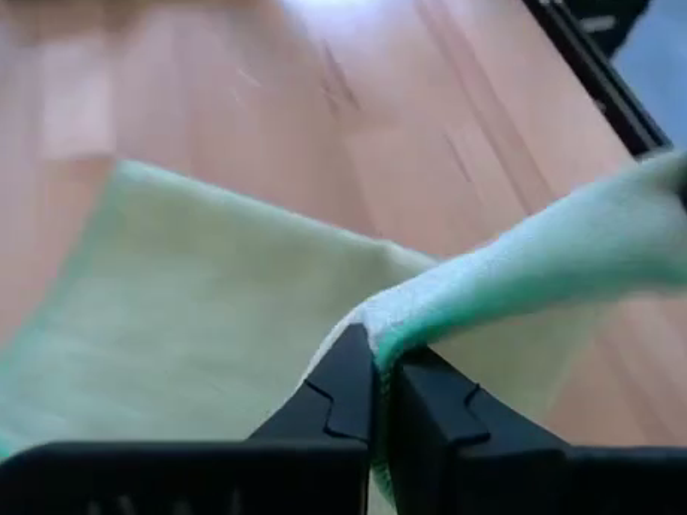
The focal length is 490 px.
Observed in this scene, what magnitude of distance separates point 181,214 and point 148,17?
180 mm

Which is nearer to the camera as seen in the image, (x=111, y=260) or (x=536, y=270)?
(x=536, y=270)

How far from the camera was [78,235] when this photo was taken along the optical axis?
267mm

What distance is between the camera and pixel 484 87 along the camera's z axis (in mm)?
346

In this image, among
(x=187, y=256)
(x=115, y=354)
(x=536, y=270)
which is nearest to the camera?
(x=536, y=270)

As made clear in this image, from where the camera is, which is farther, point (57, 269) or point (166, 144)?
point (166, 144)

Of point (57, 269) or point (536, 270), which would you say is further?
point (57, 269)

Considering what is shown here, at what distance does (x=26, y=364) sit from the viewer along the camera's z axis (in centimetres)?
23.1

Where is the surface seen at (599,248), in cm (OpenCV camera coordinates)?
(5.7, -0.2, 10.8)

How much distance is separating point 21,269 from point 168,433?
12.4 centimetres

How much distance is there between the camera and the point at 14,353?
23.4 cm

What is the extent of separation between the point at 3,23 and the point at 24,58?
44 mm

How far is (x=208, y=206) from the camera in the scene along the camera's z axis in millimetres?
282

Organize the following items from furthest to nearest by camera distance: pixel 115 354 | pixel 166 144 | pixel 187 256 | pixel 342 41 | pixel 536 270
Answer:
pixel 342 41
pixel 166 144
pixel 187 256
pixel 115 354
pixel 536 270

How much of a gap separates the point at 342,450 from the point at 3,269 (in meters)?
0.286

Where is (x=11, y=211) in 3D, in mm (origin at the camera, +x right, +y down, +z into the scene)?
(-190, -26, 272)

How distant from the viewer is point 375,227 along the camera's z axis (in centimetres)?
28.3

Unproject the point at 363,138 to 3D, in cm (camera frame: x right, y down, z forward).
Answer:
(1.3, -7.7, 31.5)

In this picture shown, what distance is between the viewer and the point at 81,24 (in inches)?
13.72

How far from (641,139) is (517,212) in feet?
0.371

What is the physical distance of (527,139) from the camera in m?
0.324

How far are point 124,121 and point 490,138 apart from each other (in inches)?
9.40

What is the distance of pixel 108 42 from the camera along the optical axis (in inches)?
13.46
